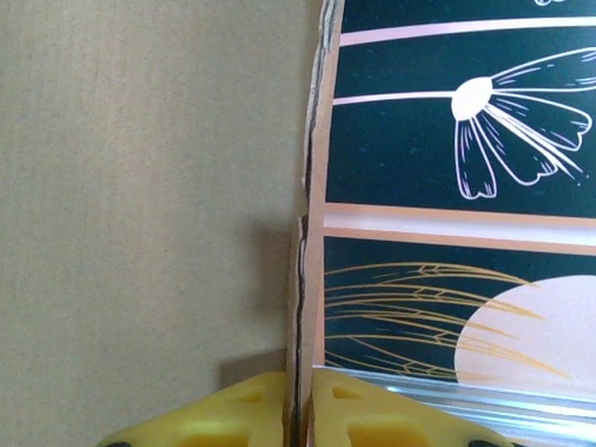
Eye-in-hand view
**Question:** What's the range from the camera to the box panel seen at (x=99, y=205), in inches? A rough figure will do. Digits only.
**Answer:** 5

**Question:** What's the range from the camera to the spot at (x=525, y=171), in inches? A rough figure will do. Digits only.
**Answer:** 17

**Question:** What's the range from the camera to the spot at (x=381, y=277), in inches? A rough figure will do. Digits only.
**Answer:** 21

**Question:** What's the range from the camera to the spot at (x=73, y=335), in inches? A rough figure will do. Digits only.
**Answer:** 5

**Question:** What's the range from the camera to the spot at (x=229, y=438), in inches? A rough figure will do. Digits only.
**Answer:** 3

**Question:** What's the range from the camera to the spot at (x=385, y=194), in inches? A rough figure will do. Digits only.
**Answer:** 19

